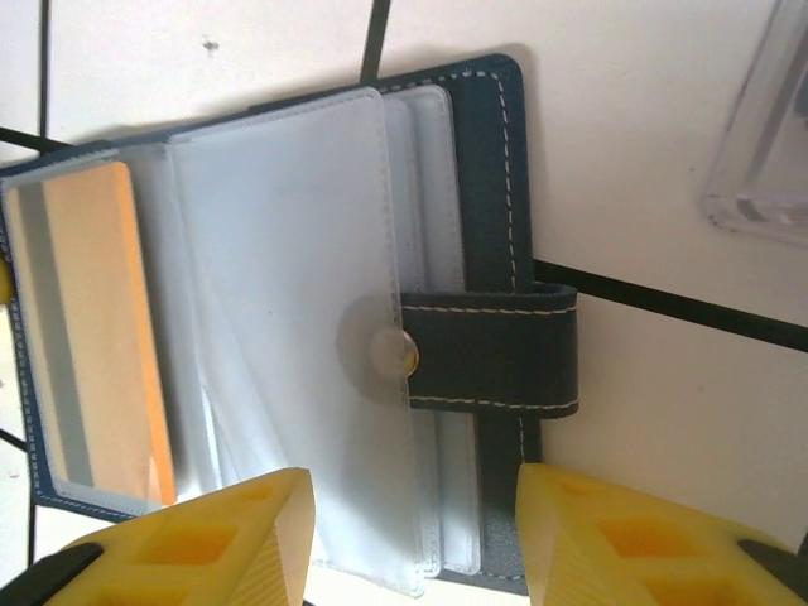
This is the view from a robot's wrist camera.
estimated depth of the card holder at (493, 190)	9 cm
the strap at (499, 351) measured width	3 cm
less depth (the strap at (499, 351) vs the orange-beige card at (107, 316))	the strap
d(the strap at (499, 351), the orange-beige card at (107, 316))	10 cm
